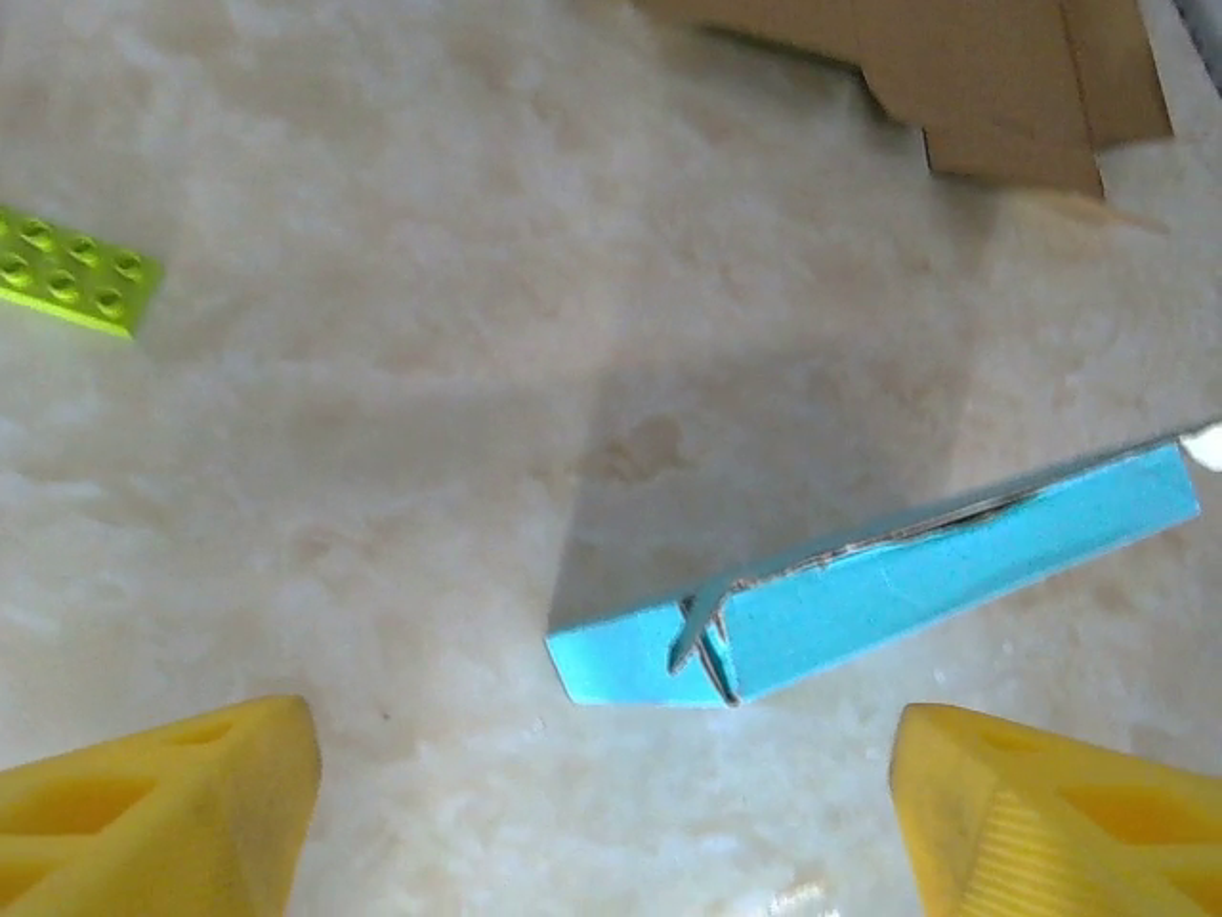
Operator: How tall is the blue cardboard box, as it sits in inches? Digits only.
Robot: 5.4
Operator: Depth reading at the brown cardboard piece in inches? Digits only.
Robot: 20.3
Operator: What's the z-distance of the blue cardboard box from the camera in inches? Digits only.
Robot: 7.2
